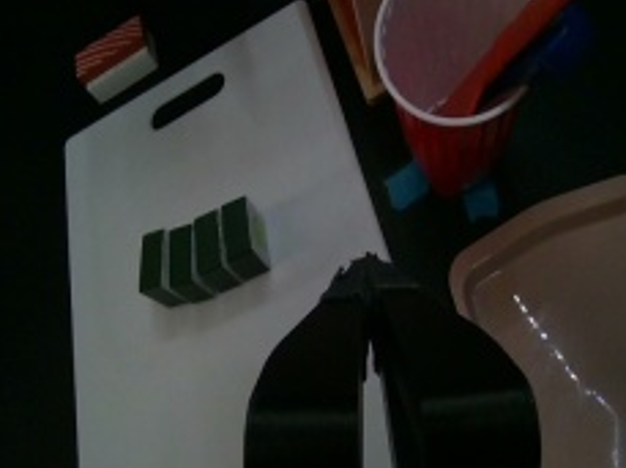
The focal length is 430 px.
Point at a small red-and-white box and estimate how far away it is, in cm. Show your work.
Location: (116, 58)
Edges: (82, 84), (150, 38)
Apparent size = √((150 − 82)² + (84 − 38)²) = 82 px
Actual size ≈ 8.0 cm
Distance = focal length × actual size ÷ apparent size = 430 × 8.0 ÷ 82 = 42.0 cm
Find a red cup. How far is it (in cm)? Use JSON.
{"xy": [466, 42], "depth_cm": 31.7}
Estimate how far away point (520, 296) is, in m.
0.311
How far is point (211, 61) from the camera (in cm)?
44.8
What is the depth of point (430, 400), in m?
0.074
